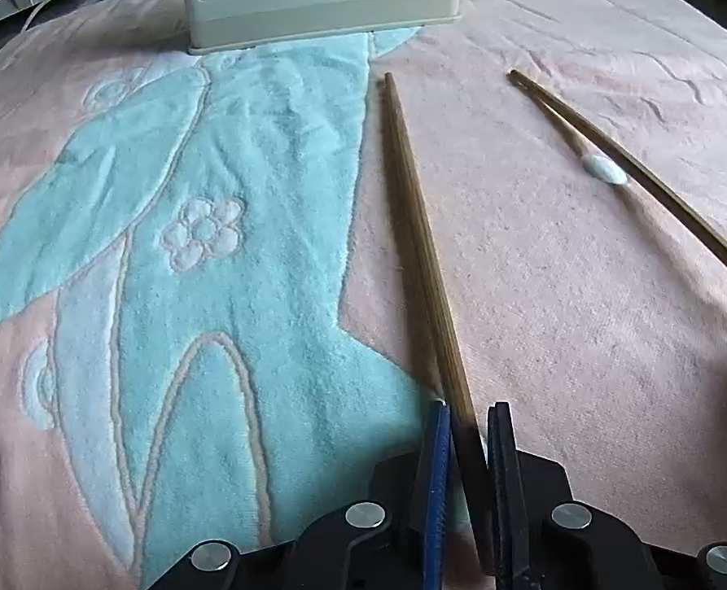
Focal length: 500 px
**What's the distance to the spot at x=615, y=145 from the camera position? [cm]**
The depth is 20.0 cm.

**Checking: how far is the spot at x=97, y=33 from the spot at x=243, y=428? [cm]**
Best guess: 43.1 cm.

**I'm trying to figure out if the spot at x=412, y=550 or the spot at x=97, y=33 is closer to the camera. Which?**
The spot at x=412, y=550 is in front.

**Between the spot at x=80, y=166 and the spot at x=243, y=428, which is further from where the shot was taken?**
The spot at x=80, y=166 is further away.

**Based on this photo, what's the distance between the spot at x=221, y=579 and the spot at x=597, y=67? [cm]**
31.2 cm

**Which one is less deep in the scene, the spot at x=597, y=67 or the spot at x=221, y=579?**
The spot at x=221, y=579 is closer to the camera.

